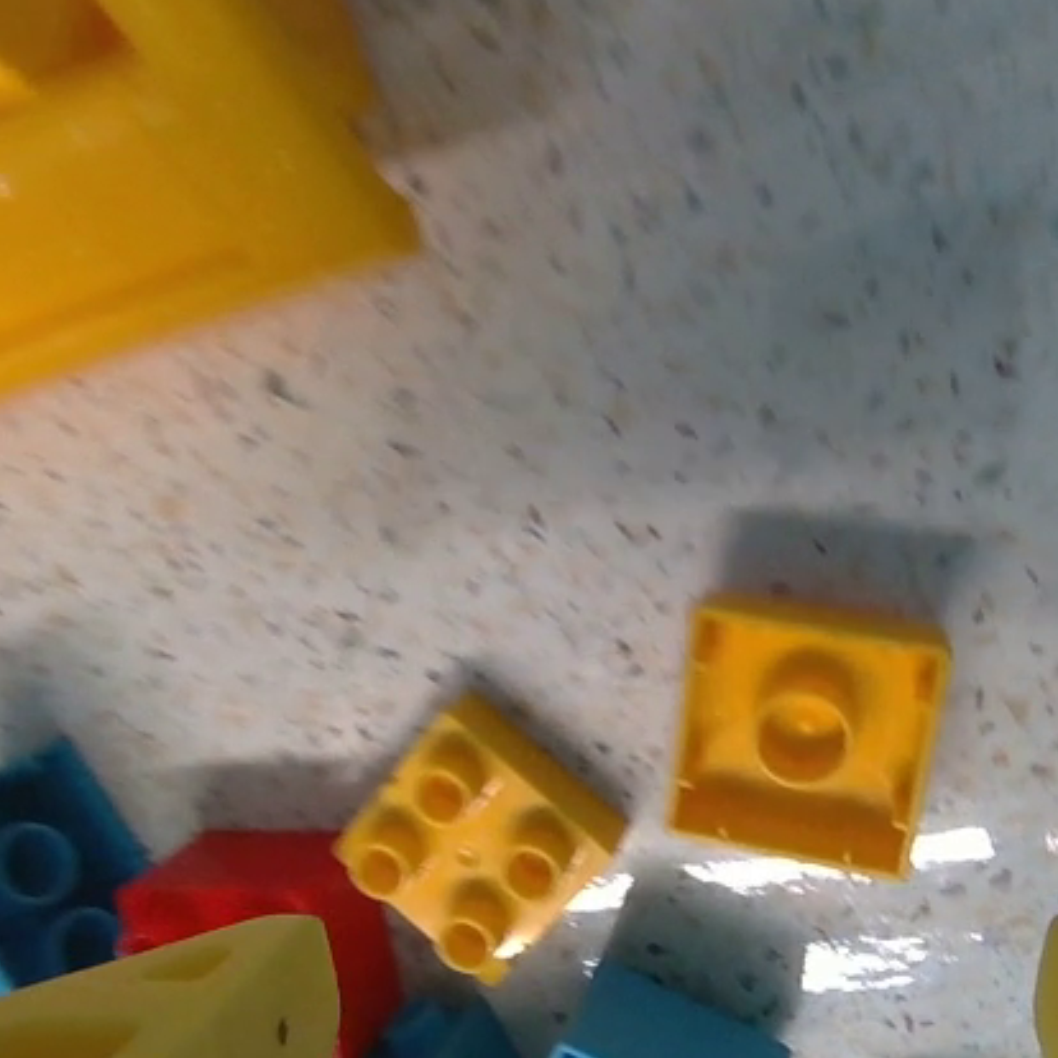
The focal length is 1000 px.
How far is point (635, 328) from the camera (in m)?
0.130
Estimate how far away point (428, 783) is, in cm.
14.1
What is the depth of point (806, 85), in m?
0.119
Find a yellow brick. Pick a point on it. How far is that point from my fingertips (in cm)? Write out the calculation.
Where the fingertips would meet: pixel (683, 964), depth ≈ 9.3 cm
Yellow brick: pixel (479, 839), depth ≈ 14.3 cm
Ahead = object depth - fingertip depth = 14.3 - 9.3 = 5.0 cm
Right of the fingertips ≈ -2.8 cm
Down from the fingertips ≈ 0.1 cm
Distance = √(ahead² + right² + down²) = √(5.0² + (-2.8)² + 0.1²) = 5.7 cm
